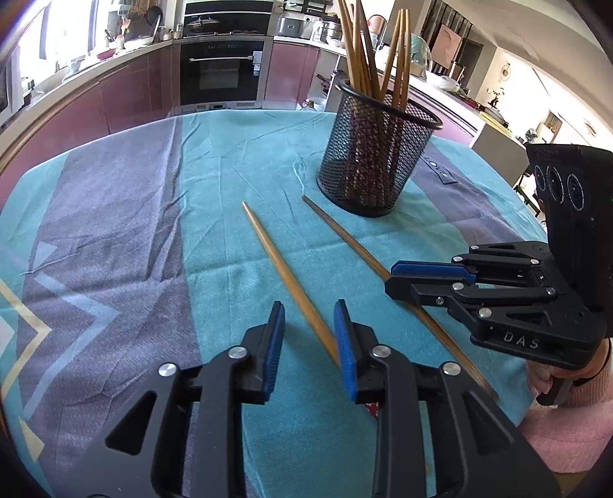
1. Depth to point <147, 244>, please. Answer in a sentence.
Seen from the camera, point <147, 244> lies at a depth of 13.3 centimetres.
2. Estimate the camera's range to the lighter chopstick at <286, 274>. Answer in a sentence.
The distance between the lens and the lighter chopstick at <286, 274> is 14.3 centimetres.
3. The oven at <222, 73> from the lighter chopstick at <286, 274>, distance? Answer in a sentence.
The segment joining the oven at <222, 73> and the lighter chopstick at <286, 274> has a length of 226.8 centimetres.
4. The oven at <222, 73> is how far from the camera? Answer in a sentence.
Seen from the camera, the oven at <222, 73> lies at a depth of 159.1 centimetres.
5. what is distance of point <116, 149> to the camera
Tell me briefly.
Point <116, 149> has a depth from the camera of 18.2 centimetres.
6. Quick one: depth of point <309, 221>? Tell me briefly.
The camera is separated from point <309, 221> by 17.6 centimetres.
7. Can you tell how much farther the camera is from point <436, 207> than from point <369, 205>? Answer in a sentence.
Subtracting the depth of point <369, 205> from that of point <436, 207> gives 4.2 centimetres.
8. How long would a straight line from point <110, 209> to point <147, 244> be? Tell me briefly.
distance from point <110, 209> to point <147, 244> is roughly 6.1 centimetres
